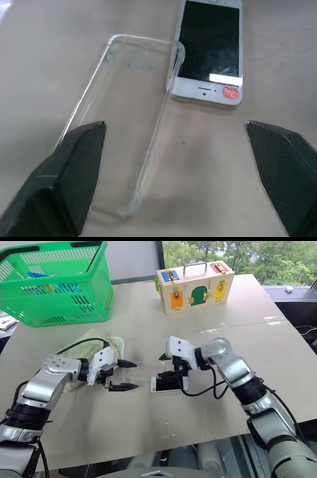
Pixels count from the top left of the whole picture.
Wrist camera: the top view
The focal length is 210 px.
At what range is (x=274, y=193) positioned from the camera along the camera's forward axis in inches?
3.00

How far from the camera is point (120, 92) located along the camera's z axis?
0.15m

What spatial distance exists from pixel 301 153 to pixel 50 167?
0.08m

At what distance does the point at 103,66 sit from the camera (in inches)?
6.23

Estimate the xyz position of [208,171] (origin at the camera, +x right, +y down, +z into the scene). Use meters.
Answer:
(0.030, 0.032, 0.124)

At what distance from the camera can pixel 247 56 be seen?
0.553 feet

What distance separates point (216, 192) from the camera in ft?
0.39

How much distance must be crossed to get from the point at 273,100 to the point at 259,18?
0.09 metres

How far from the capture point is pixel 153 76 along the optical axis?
0.512ft

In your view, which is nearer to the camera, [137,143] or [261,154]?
[261,154]

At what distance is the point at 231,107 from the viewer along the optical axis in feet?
0.47

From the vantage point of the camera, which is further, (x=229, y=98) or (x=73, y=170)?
(x=229, y=98)

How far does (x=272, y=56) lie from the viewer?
0.17 m

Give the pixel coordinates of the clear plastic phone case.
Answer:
[130,114]

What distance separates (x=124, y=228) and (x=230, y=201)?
6.0cm

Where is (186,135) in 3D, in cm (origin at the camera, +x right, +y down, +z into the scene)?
(1.9, 1.1, 13.5)

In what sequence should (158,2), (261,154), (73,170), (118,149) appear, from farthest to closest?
(158,2), (118,149), (261,154), (73,170)

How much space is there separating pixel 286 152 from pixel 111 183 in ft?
0.30
